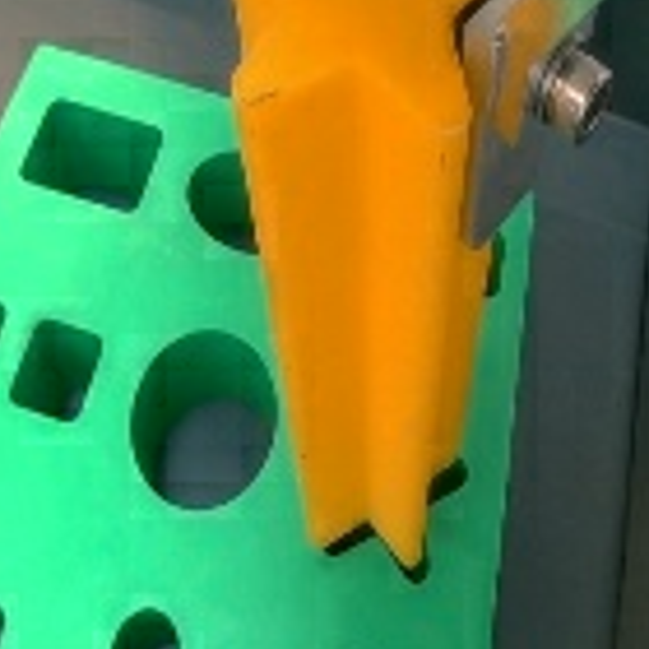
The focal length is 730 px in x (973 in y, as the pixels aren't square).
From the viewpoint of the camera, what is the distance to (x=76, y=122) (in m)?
0.327

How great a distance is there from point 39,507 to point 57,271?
7.1 cm

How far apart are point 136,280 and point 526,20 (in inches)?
8.37

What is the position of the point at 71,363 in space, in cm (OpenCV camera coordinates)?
(-10.1, 1.1, 30.1)

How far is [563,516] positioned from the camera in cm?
31.0

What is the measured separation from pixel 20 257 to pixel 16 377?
39mm

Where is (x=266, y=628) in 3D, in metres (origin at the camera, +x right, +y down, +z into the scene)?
(-0.019, 0.075, 0.246)

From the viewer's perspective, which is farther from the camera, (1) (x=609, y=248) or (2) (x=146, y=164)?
(1) (x=609, y=248)

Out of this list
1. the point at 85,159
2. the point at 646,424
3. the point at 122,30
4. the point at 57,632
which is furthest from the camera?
the point at 122,30

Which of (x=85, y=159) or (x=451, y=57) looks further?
(x=85, y=159)

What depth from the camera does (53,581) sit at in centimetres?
25.0

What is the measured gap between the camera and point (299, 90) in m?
0.110

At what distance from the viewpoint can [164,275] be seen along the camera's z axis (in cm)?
29.1

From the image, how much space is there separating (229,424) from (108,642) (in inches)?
3.47

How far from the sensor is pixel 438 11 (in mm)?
116

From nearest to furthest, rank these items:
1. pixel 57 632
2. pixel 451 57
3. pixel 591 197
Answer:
pixel 451 57 → pixel 57 632 → pixel 591 197

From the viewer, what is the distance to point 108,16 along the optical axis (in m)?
0.405

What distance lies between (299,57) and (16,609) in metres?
0.194

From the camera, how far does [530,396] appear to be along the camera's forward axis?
0.329 m

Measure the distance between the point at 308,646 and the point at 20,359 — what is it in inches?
5.23

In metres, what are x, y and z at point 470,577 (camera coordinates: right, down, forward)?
(0.051, 0.065, 0.252)

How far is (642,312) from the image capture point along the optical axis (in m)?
0.345
